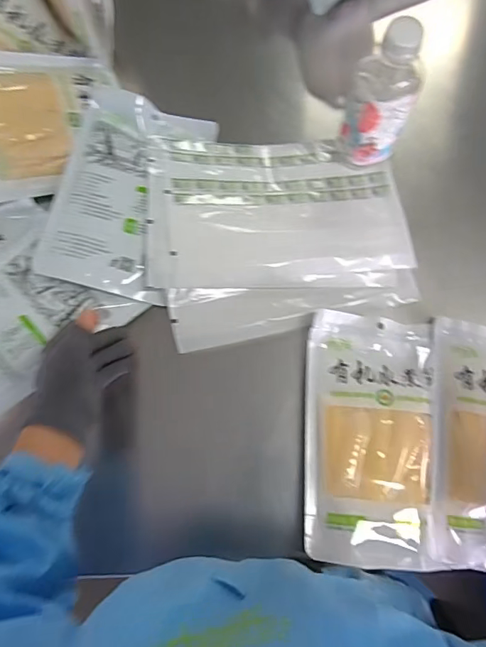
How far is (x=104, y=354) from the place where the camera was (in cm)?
51.7

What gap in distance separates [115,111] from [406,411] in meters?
0.493

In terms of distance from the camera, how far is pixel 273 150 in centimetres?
58.4

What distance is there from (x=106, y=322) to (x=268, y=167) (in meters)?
0.278

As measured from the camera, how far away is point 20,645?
0.276 m

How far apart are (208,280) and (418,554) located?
35.2 cm

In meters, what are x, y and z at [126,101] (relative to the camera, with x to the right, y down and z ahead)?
(-0.146, -0.277, 0.567)

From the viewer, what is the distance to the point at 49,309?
1.702 ft

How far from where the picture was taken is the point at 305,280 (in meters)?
0.534

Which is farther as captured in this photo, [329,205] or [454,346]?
[329,205]

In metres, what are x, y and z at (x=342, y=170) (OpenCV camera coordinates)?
(0.129, -0.199, 0.586)

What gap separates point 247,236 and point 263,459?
0.262 meters

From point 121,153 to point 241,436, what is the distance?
369 millimetres

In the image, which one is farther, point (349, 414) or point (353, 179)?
point (353, 179)

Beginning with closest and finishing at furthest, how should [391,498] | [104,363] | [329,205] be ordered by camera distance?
[391,498] < [104,363] < [329,205]

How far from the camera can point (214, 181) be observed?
56.0 centimetres

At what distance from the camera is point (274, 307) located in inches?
21.21

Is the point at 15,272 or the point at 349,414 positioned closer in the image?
the point at 349,414

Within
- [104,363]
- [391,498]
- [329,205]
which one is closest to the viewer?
[391,498]

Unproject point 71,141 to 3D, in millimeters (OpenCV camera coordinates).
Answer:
(-204, -216, 542)

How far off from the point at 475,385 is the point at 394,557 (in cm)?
20.0

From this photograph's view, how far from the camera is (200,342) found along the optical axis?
20.90 inches

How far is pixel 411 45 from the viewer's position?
428 millimetres
